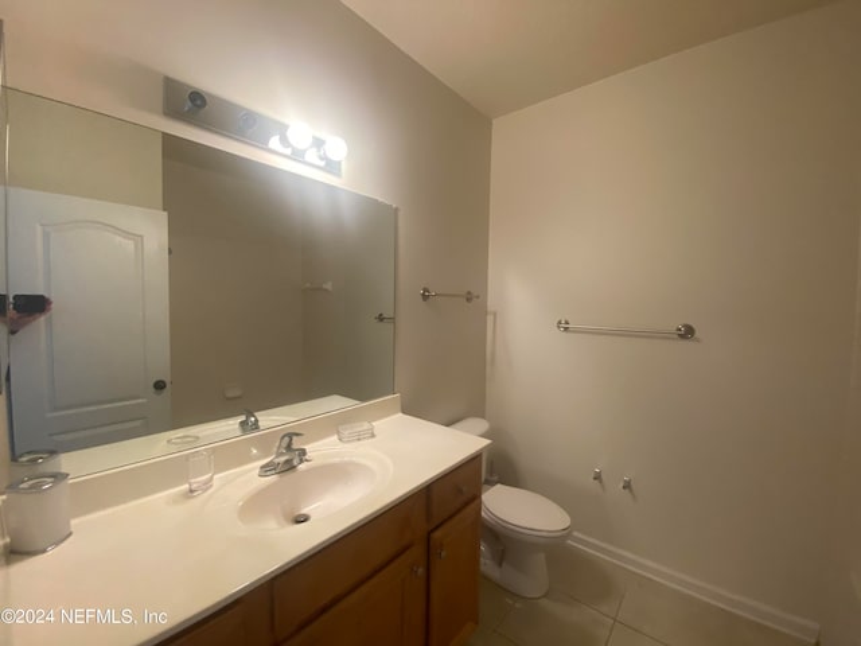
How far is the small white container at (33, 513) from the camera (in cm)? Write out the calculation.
Endpoints: (37, 474), (37, 554)
True span ≈ 15.9 cm
Span in the image = 554 - 474 = 80 px
Focal length ≈ 360 px
Distance = focal length * true span / span in the image = 360 * 15.9 / 80 = 71.5 cm
